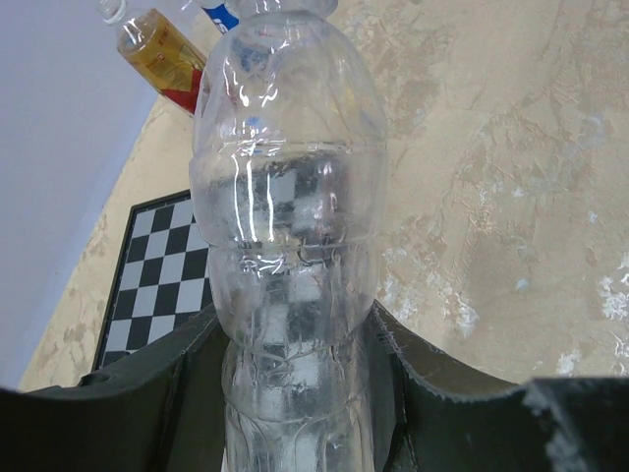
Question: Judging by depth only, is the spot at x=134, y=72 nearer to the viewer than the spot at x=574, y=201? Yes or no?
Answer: no

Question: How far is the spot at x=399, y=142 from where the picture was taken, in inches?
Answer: 15.1in

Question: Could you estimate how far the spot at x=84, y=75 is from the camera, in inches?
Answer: 23.0in

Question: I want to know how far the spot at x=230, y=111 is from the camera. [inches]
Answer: 3.6in

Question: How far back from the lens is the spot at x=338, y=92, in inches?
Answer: 3.6in

